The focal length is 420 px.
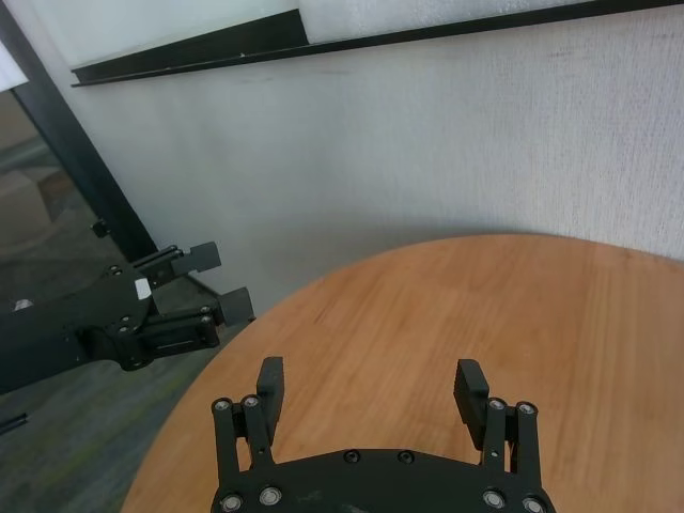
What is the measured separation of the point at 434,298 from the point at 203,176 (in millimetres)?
920

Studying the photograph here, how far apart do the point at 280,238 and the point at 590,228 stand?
2.419ft

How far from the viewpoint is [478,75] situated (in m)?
0.455

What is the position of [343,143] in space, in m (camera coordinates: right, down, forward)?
(0.003, -0.186, 0.682)

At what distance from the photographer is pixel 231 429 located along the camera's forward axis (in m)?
0.134

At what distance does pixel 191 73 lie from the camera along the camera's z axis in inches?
35.35

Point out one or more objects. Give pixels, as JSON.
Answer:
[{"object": "dark-framed glass panel", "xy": [53, 204]}]

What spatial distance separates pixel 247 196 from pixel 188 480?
779 millimetres

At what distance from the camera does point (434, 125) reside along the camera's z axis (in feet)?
1.756

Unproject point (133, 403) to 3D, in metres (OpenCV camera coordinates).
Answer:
(-0.818, 0.566, 1.638)

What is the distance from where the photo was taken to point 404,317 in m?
0.463

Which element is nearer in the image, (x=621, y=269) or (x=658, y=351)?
(x=658, y=351)

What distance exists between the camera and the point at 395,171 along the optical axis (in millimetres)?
636

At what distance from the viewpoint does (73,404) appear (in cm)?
172.8

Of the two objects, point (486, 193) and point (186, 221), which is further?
point (186, 221)

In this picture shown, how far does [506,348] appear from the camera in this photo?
15.42 inches

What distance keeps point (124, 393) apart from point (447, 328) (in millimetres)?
1673

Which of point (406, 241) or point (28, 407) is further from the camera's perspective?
point (28, 407)
